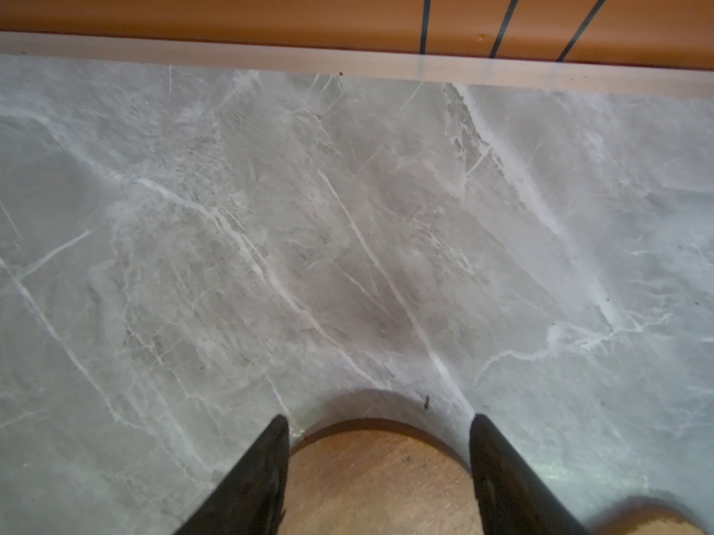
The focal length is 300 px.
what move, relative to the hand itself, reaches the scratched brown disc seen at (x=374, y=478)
To bring the fingertips to the scratched brown disc seen at (x=374, y=478), the gripper must move 0.1 centimeters left, 3.6 centimeters down and 0.9 centimeters forward.
